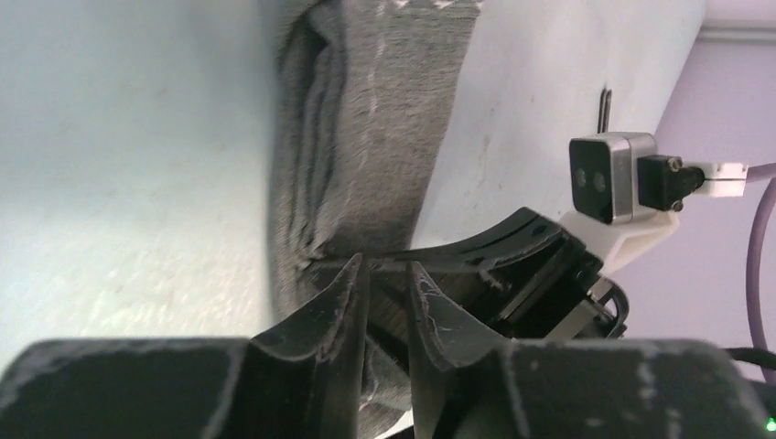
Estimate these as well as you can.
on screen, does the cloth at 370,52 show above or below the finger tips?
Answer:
Above
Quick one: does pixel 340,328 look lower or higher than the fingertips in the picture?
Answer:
Lower
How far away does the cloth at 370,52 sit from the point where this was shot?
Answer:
Around 0.143 m
